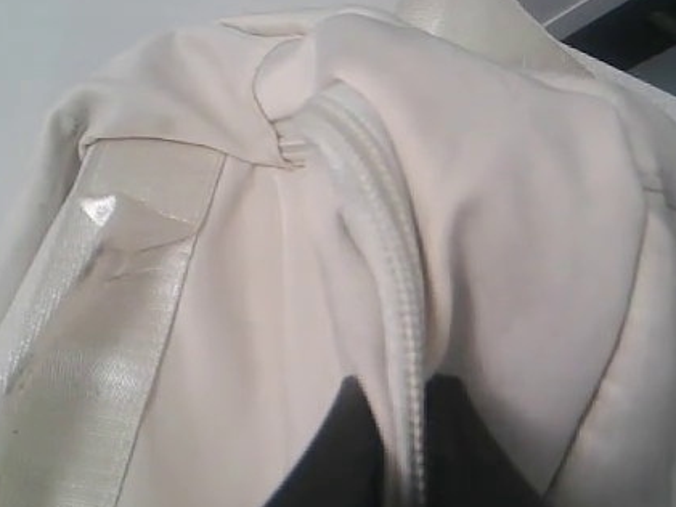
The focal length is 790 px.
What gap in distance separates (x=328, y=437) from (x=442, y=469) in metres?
0.015

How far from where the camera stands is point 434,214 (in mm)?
133

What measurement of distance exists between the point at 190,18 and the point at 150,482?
0.184 m

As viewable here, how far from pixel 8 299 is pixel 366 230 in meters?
0.144

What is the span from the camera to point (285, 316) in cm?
25.2

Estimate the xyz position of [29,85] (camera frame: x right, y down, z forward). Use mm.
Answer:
(-102, -56, 269)

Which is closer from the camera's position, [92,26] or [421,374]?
[421,374]

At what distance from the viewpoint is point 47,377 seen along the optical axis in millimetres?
223

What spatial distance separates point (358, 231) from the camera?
13.0 cm

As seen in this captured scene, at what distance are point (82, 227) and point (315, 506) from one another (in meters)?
0.175

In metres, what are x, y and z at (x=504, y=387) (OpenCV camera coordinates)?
(0.029, 0.024, 0.138)

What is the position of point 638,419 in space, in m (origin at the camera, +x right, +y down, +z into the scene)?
(0.057, 0.031, 0.148)

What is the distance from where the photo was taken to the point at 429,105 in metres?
0.144

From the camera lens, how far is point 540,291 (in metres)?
0.143

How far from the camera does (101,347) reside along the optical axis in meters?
0.232

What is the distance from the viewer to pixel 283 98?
8.79 inches

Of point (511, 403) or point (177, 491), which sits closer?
point (511, 403)

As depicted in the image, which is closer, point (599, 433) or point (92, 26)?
point (599, 433)

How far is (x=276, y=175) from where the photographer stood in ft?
0.873

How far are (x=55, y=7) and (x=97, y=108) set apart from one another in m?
0.059

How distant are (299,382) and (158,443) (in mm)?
43
